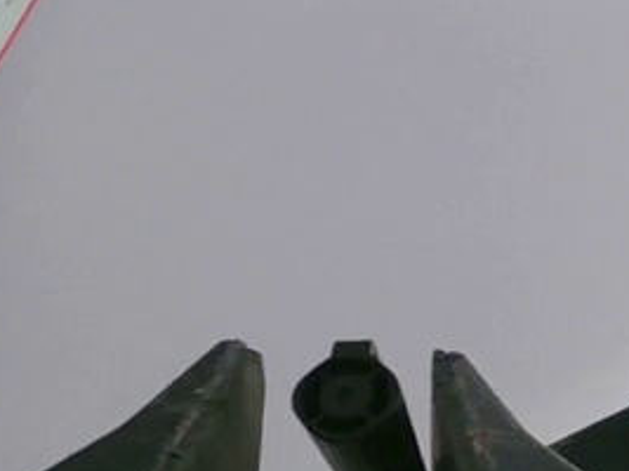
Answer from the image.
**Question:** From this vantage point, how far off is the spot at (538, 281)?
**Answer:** Roughly 92.8 centimeters from the viewpoint.

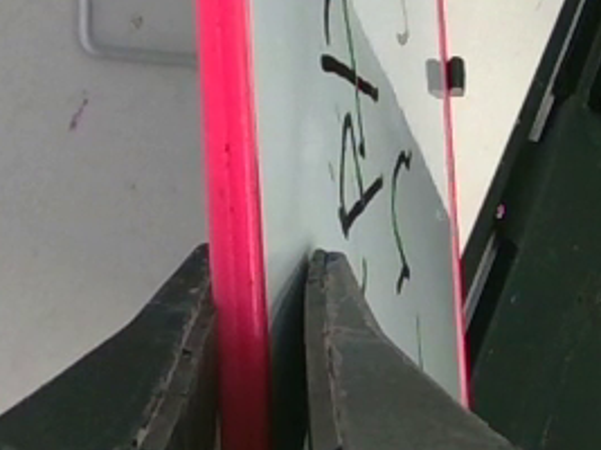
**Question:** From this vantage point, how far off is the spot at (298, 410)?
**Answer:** Roughly 12.3 centimeters from the viewpoint.

